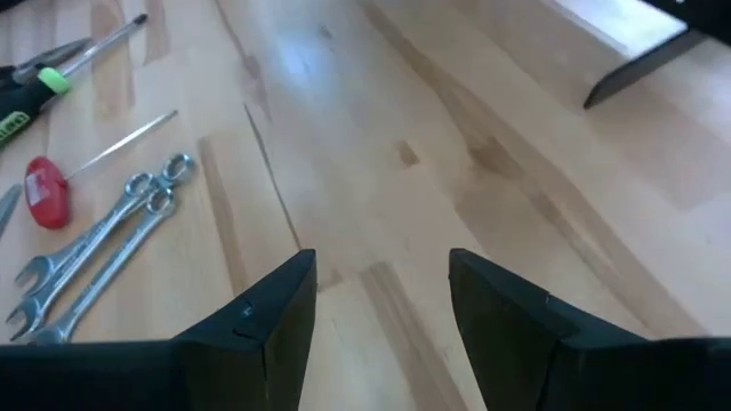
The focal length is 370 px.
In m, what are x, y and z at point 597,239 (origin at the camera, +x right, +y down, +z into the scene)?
(0.112, 0.017, 0.177)

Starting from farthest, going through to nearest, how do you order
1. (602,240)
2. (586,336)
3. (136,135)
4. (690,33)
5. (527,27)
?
1. (136,135)
2. (527,27)
3. (690,33)
4. (602,240)
5. (586,336)

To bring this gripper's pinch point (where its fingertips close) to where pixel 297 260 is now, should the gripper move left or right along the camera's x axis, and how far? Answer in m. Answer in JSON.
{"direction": "left", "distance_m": 0.028}

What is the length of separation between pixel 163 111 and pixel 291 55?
115 millimetres

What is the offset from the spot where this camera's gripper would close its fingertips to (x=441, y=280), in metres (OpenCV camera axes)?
(0.028, 0.019, 0.076)

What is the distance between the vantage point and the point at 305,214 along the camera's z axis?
223 millimetres

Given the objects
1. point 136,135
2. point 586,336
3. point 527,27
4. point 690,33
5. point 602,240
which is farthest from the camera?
point 136,135

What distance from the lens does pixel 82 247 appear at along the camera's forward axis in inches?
9.58

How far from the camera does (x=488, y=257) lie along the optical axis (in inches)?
7.27

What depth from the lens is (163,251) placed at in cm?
23.4

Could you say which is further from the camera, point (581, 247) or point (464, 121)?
point (464, 121)

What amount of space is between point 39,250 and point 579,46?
393mm

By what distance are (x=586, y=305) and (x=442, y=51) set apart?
0.186 m

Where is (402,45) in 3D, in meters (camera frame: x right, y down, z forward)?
(0.028, -0.118, 0.275)

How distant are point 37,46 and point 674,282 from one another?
1.991 feet

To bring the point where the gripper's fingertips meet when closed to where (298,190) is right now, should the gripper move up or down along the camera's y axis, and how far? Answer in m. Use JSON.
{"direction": "up", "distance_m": 0.027}

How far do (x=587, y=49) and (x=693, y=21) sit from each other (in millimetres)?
50

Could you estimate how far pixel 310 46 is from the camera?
0.299 metres

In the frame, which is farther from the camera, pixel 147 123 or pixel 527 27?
pixel 147 123

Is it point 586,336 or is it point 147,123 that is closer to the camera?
point 586,336

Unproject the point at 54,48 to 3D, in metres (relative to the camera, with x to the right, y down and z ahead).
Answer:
(-0.343, -0.172, 0.406)

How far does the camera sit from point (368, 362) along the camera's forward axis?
0.571 ft

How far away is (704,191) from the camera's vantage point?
17.5 cm

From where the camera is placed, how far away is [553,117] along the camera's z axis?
215mm

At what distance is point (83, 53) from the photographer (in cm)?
38.5

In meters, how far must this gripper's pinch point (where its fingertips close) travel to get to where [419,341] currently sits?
0.080

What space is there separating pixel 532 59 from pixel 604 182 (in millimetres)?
97
